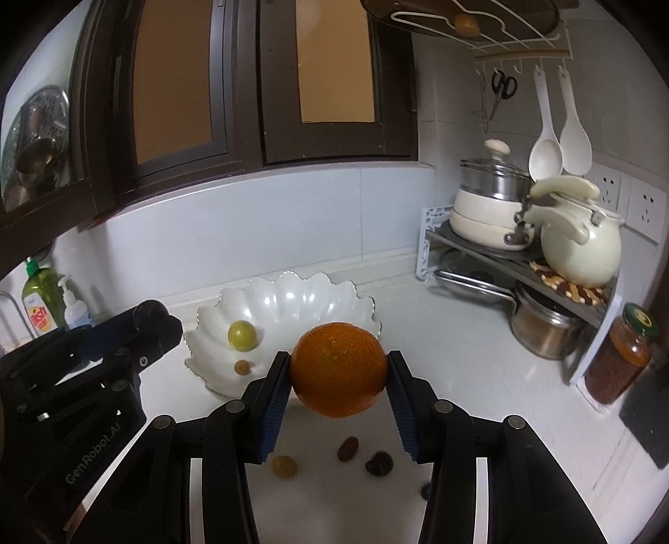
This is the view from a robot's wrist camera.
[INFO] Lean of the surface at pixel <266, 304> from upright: 42°
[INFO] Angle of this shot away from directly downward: 63°
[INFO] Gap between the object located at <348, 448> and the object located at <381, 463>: 21 millimeters
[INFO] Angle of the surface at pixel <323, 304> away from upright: 41°
